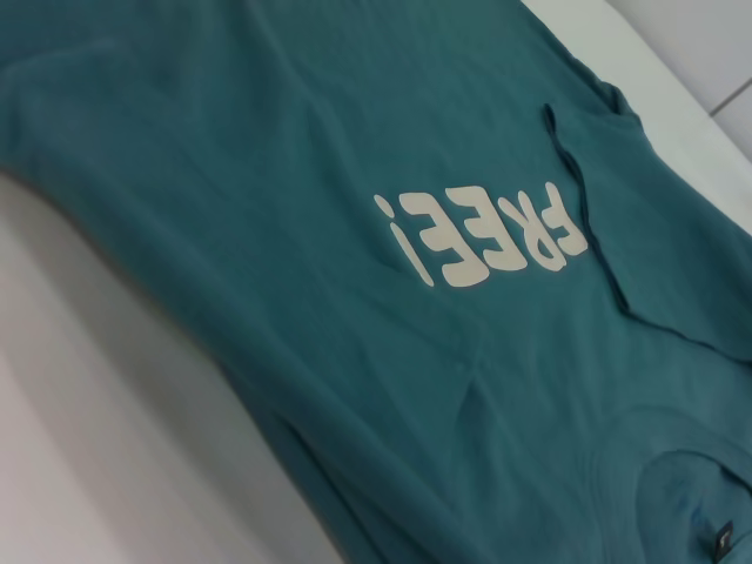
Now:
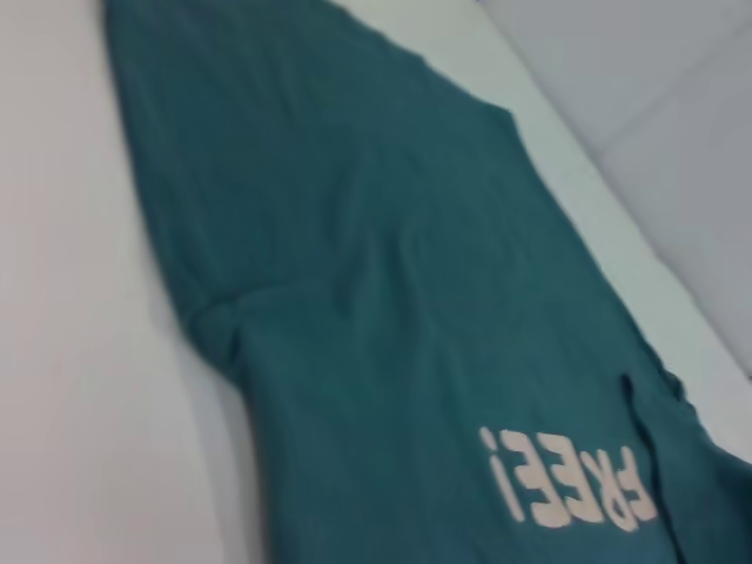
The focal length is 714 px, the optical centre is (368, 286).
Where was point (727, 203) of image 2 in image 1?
out of view
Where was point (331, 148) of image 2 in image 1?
out of view
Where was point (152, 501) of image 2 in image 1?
out of view
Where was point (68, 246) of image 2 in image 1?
out of view
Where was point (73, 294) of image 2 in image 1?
out of view
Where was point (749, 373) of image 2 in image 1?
[684, 76]
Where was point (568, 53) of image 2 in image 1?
out of view
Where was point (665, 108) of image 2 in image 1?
out of view
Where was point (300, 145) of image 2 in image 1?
out of view
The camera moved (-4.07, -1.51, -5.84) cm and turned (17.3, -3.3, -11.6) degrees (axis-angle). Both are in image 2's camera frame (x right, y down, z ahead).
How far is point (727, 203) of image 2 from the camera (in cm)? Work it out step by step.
Same point in image 1: out of view, so can't triangulate
Depth by eye ≈ 96.6 cm
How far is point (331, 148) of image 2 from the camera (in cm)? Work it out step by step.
Same point in image 1: out of view, so can't triangulate
Depth by eye ≈ 47.7 cm
